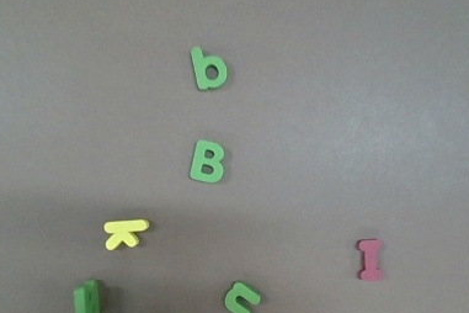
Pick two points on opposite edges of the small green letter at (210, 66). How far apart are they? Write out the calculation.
Physical span ~ 2.2 cm
Endpoints: (195, 70), (224, 64)
Span in the image = sqrt((224 - 195)**2 + (70 - 64)**2) = 30 px
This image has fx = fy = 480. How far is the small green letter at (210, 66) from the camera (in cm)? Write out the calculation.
Distance from the camera = focal length * physical span / span in the image = 480 * 2.2 / 30 = 35.2 cm
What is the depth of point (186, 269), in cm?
37.9
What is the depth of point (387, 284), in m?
0.378
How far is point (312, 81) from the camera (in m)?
0.368
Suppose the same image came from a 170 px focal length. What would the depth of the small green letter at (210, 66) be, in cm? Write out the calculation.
Distance from the camera = focal length * physical span / span in the image = 170 * 2.2 / 30 = 12.5 cm
